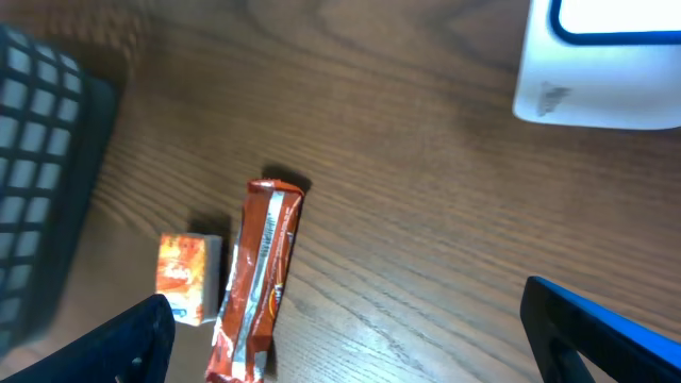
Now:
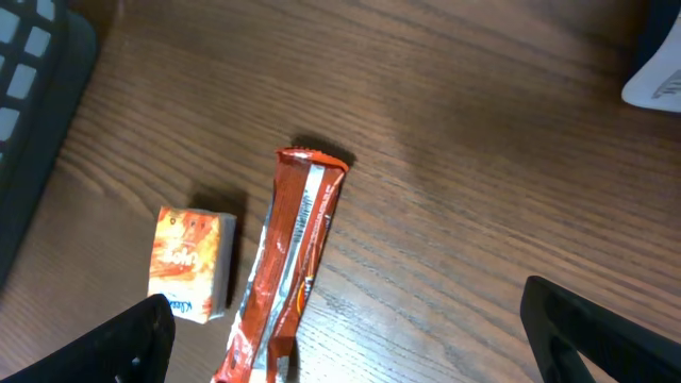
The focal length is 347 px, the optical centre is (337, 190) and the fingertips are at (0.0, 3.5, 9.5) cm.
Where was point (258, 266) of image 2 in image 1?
[233, 277]
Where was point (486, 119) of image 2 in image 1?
[413, 142]
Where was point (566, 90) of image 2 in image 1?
[476, 112]
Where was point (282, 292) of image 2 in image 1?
[253, 298]
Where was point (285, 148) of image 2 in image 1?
[253, 179]
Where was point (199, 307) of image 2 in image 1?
[193, 313]
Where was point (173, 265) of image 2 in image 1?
[172, 279]
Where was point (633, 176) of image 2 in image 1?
[536, 183]
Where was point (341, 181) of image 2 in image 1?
[299, 203]
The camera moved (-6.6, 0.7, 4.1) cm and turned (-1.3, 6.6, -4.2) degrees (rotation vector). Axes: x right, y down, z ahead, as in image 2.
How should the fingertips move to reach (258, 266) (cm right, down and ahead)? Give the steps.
Match in image 1: (233, 277)
Lens distortion: small
Corrected for the turn = (233, 277) rotated by (1.3, -6.6, 4.2) degrees = (182, 263)
Shift in x = 182 - 258 = -76 px
Pixels from centre = 182 - 337 = -155 px
Depth = (focal length · move right - pixels from centre · move ahead) / shift = (347 · (-6.6) - (-155) · 4.1) / (-76) = (-2290.2 - (-635.5)) / (-76) = -1654.7 / (-76) = 21.8 cm
Right of the camera = (x - centre x) · depth / focal length = (258 - 337) · 21.8 / 347 = -5.0 cm
Down from the camera = (y - centre y) · depth / focal length = (266 - 190) · 21.8 / 347 = 4.8 cm
From the fingertips = (right, down, depth) - fingertips = (-5.0, 4.8, 21.8) - (0.0, 3.5, 9.5) = (-5.0, 1.3, 12.3) cm
Between the fingers? no
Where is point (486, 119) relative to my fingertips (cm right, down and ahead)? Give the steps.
Match in image 1: (413, 142)
Lens distortion: small
Corrected for the turn = (413, 142) rotated by (1.3, -6.6, 4.2) degrees = (376, 139)
Shift in x = 376 - 486 = -110 px
Pixels from centre = 376 - 337 = 39 px
Depth = (focal length · move right - pixels from centre · move ahead) / shift = (347 · (-6.6) - 39 · 4.1) / (-110) = (-2290.2 - 159.9) / (-110) = -2450.1 / (-110) = 22.3 cm
Right of the camera = (x - centre x) · depth / focal length = (486 - 337) · 22.3 / 347 = 9.6 cm
Down from the camera = (y - centre y) · depth / focal length = (119 - 190) · 22.3 / 347 = -4.6 cm
From the fingertips = (right, down, depth) - fingertips = (9.6, -4.6, 22.3) - (0.0, 3.5, 9.5) = (9.6, -8.1, 12.8) cm
Between the fingers? no
